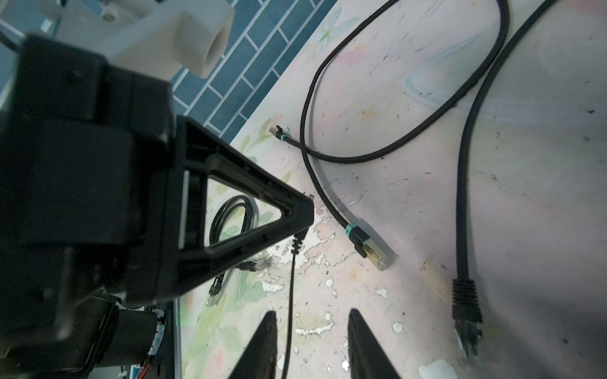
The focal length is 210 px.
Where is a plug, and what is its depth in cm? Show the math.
Location: (365, 246)
Endpoints: (346, 227), (386, 267)
Size in the image = √((386 - 346)² + (267 - 227)²) = 57 px
True size ≈ 4.4 cm
Distance = focal length × true size / size in the image = 210 × 4.4 / 57 = 16.2 cm
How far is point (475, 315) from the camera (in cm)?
12.1
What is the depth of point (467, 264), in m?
0.14
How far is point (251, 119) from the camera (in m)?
0.46
